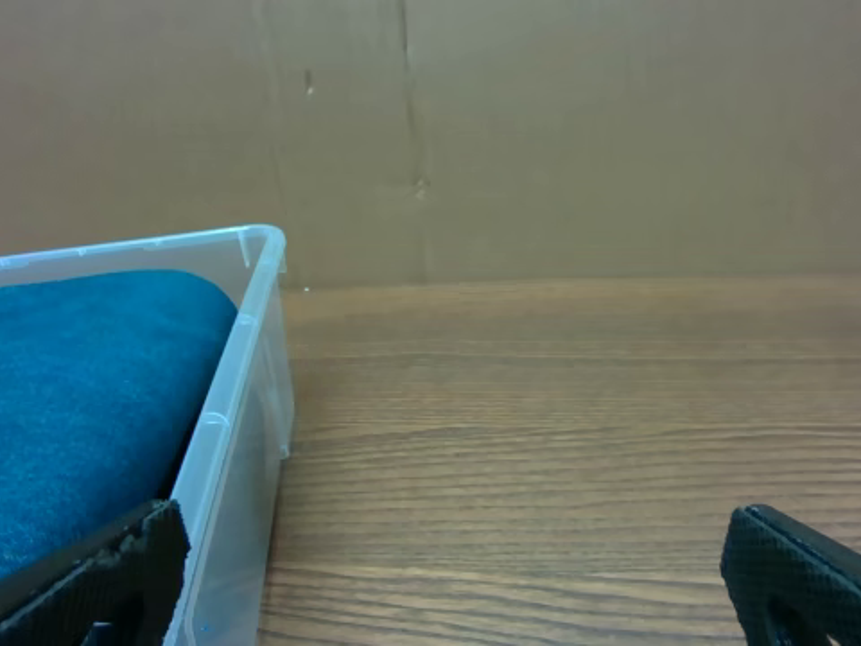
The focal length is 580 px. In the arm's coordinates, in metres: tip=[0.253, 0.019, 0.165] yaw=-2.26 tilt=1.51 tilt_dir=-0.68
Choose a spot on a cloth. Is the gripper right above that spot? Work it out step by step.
Cloth: at (31, 413)
Going straight down, the gripper lands: below the picture
Offset right in the picture ~ -0.160 m
Offset up in the picture ~ 0.101 m
Picture right, in the arm's axes = (cos(yaw), sin(yaw)) = (cos(-2.26), sin(-2.26)) = (-0.636, -0.772)
Picture up, in the arm's axes = (-sin(yaw), cos(yaw)) = (0.772, -0.636)
Move = offset right * picture right + offset up * picture up = -0.160 * (-0.636, -0.772) + 0.101 * (0.772, -0.636) = (0.180, 0.059) m
New position = tip + move = (0.253, 0.019) + (0.180, 0.059) = (0.433, 0.078) m
Distance to move = sqrt(0.180**2 + 0.059**2) = 0.189 m
Lined up (within 0.02 m)? 0.189 >= 0.02, so no
